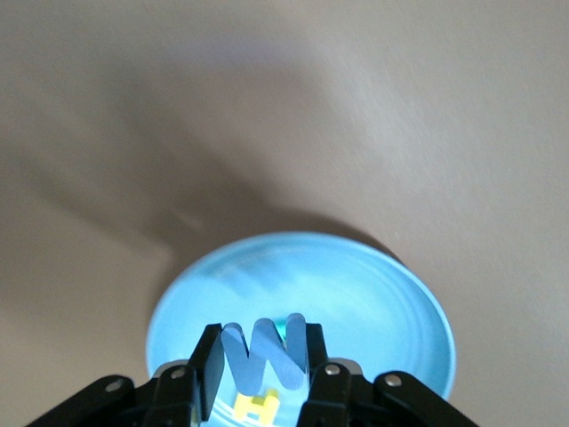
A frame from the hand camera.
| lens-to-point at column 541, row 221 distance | 21 centimetres |
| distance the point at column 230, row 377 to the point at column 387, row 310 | 12 centimetres |
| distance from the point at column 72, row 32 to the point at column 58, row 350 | 22 centimetres |
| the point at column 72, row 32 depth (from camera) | 18 centimetres |
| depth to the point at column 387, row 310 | 23 centimetres |
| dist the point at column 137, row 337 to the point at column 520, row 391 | 28 centimetres |
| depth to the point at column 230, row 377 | 25 centimetres |
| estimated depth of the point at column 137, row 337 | 24 centimetres |
